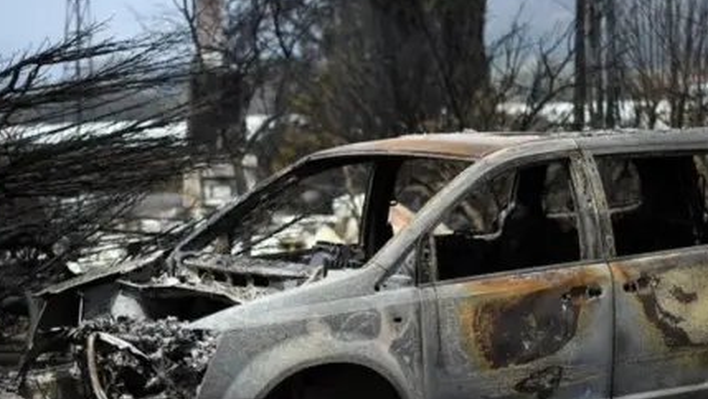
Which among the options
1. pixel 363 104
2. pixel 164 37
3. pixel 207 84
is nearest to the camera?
pixel 164 37

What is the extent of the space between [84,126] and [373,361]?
3.62 meters

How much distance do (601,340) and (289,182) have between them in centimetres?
187

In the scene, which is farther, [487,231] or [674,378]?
[487,231]

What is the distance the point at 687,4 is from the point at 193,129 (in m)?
7.58

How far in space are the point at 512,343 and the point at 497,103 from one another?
1104 centimetres

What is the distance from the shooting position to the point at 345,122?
21.4m

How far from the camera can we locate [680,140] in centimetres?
618

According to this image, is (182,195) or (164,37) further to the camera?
(182,195)

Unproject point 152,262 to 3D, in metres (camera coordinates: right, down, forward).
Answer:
(-0.97, 0.31, 5.98)

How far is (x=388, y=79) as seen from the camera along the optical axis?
69.1 feet

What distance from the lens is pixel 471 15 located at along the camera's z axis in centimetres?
2279

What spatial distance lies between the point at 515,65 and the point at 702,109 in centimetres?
274

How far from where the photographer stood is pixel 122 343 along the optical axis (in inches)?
192

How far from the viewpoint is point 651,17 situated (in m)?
15.7

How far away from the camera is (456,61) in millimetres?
19370

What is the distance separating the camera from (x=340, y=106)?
70.9 feet

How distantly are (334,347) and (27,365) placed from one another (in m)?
1.44

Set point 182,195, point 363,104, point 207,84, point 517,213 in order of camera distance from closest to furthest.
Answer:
1. point 517,213
2. point 207,84
3. point 182,195
4. point 363,104

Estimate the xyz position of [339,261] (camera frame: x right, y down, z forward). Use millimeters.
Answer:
(-75, 311, 6217)

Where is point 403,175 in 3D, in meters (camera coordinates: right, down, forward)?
(0.60, -0.29, 14.93)

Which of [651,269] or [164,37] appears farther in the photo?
[164,37]

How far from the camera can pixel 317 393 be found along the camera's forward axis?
506 cm
